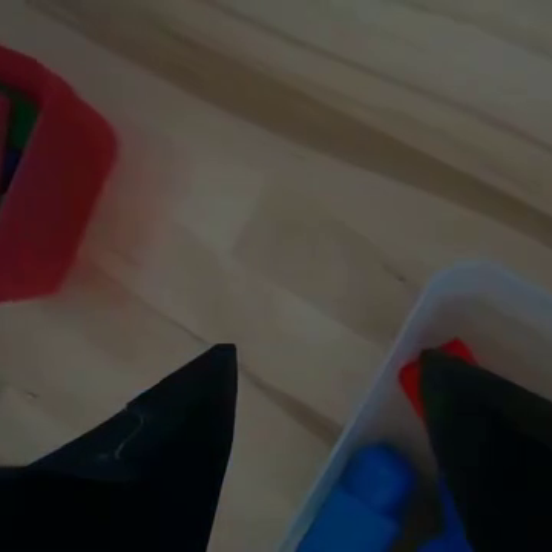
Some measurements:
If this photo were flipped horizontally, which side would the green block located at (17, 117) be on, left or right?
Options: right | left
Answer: right
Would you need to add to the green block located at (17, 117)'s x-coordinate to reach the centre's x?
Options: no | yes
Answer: yes
